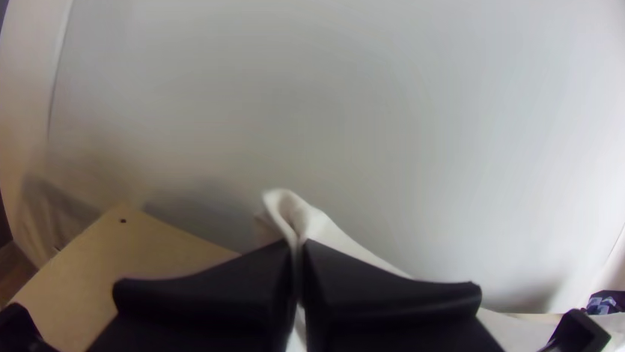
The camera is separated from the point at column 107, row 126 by 0.303 metres.
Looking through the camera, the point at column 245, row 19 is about 0.259 metres away.
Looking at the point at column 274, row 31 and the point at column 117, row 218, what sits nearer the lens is the point at column 117, row 218.
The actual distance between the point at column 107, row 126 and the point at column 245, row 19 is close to 0.267 metres.
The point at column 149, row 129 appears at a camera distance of 0.306 metres.
